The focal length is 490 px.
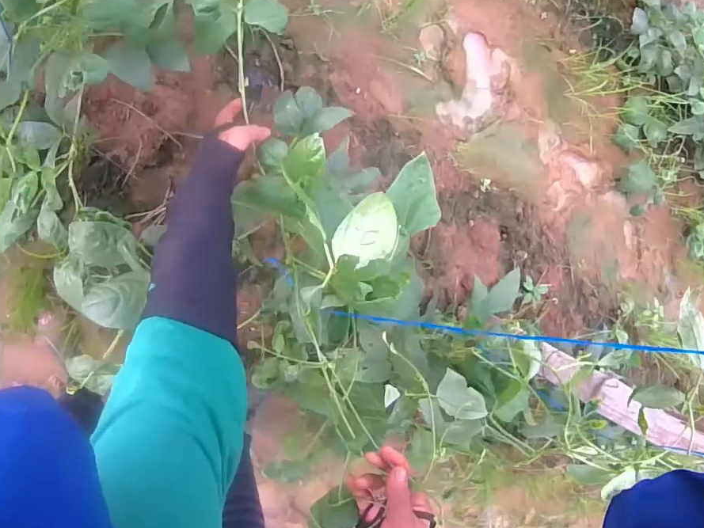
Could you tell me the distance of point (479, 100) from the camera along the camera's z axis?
106.2 centimetres

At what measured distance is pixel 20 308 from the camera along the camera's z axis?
2.497 feet

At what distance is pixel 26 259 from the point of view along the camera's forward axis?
0.74 m

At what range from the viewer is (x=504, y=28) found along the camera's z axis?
102.9 centimetres

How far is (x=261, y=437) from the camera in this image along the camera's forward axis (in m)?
1.00

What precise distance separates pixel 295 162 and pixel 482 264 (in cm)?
59.0

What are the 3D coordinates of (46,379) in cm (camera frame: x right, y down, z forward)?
(-61.9, 24.2, 82.9)

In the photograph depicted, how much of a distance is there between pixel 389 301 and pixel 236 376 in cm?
16.2

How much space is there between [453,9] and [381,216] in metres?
0.75

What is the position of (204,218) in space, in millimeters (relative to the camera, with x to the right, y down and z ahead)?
(-133, -40, 424)

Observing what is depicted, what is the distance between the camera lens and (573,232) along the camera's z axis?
1.31 metres

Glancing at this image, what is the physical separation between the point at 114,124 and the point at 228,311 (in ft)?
1.58

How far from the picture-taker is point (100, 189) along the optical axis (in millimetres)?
690

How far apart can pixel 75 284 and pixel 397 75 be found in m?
0.74

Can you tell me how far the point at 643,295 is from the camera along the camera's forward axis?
1485mm

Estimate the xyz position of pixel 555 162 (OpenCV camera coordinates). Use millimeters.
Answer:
(555, -272, 1230)

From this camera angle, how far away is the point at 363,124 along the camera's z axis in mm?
866

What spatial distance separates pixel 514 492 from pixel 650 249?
0.94 metres
